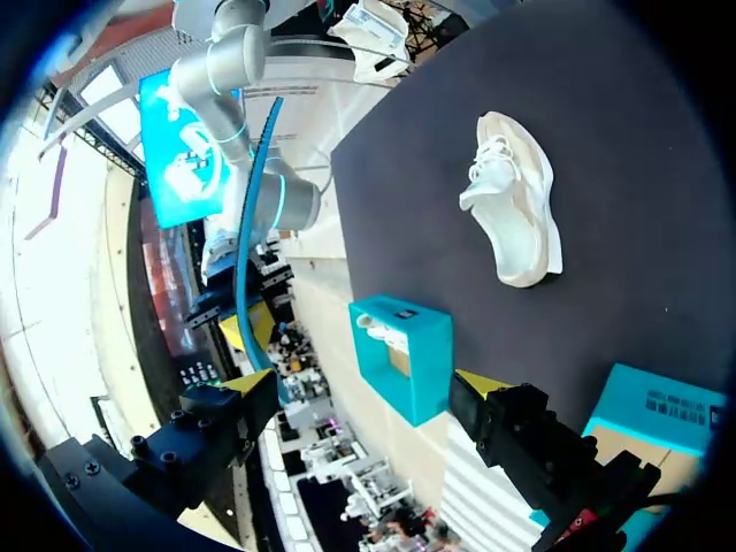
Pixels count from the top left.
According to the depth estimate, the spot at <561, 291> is 0.303 m from the camera.
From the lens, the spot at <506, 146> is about 0.268 m away.
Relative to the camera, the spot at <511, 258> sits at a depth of 0.297 m.
